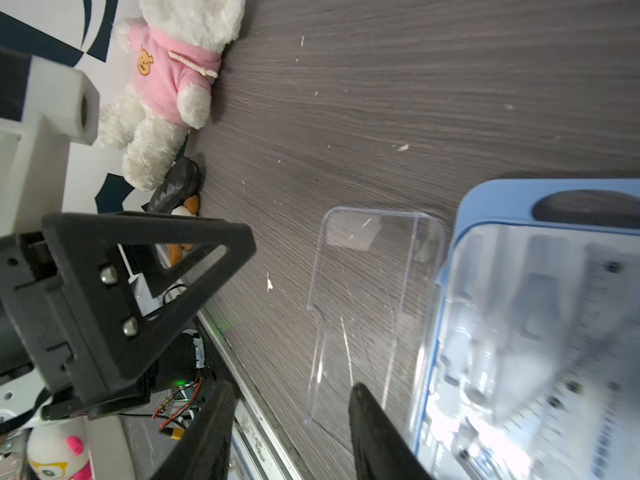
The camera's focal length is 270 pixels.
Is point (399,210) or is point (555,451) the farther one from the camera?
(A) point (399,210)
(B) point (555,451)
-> A
